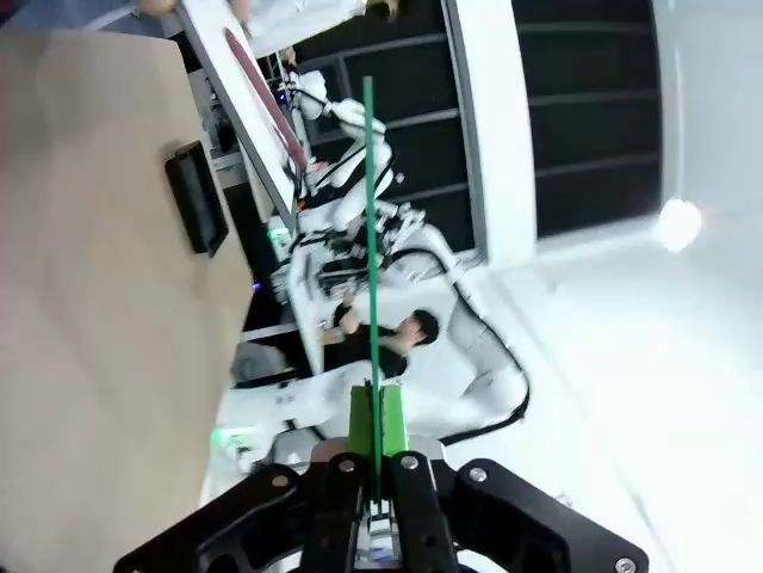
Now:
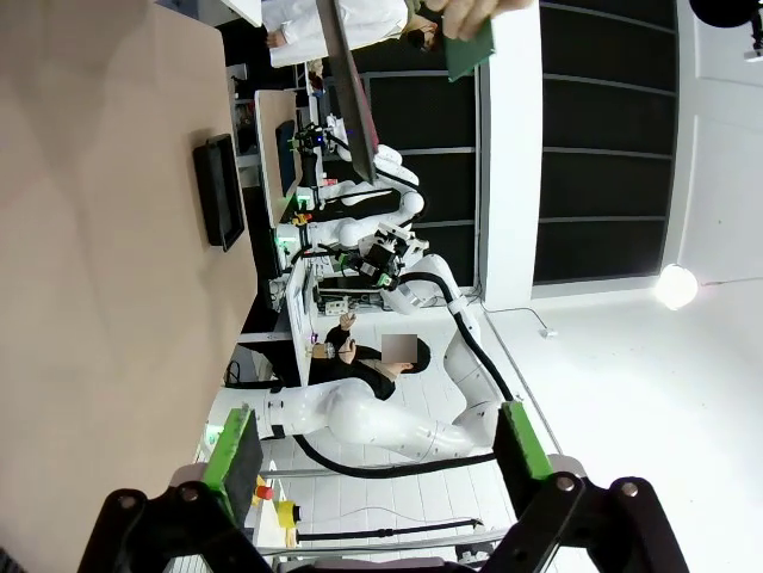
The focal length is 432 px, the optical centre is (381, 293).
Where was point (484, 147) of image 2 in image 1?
[468, 109]
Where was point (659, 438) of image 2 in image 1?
[680, 378]
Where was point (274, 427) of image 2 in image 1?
[287, 422]
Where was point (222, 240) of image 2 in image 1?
[206, 247]
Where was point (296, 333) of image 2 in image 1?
[302, 323]
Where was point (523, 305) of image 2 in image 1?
[529, 261]
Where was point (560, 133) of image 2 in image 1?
[544, 83]
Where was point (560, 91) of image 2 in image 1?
[537, 41]
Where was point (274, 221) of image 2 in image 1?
[265, 215]
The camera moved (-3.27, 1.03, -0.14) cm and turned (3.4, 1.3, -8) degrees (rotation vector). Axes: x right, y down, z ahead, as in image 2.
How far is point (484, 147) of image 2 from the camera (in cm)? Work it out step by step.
Same point in image 1: (468, 109)
Lens distortion: too large to triangulate
Depth by eye ≈ 472.8 cm
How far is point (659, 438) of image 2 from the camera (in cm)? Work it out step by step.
Same point in image 1: (680, 378)
Lens distortion: too large to triangulate
Depth by eye ≈ 315.0 cm
